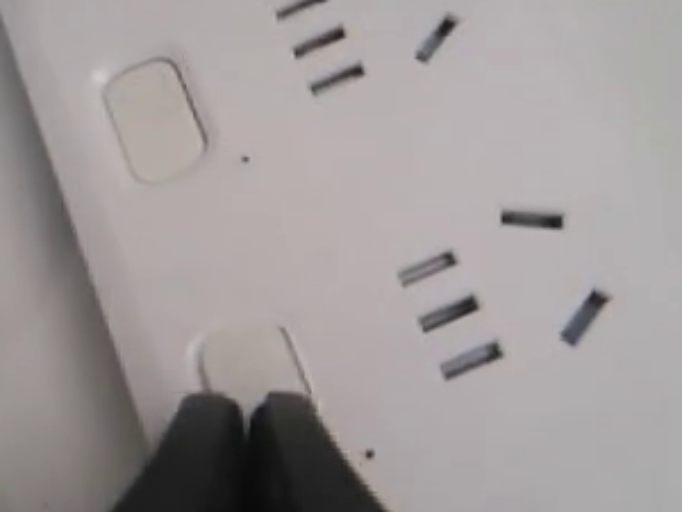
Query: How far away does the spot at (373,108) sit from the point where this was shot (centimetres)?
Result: 15.2 centimeters
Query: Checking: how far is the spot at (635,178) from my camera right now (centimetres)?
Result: 14.6 centimeters
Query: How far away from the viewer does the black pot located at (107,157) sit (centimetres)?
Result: There isn't a black pot in this view.
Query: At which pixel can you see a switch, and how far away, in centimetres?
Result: (255,356), 14.3 centimeters
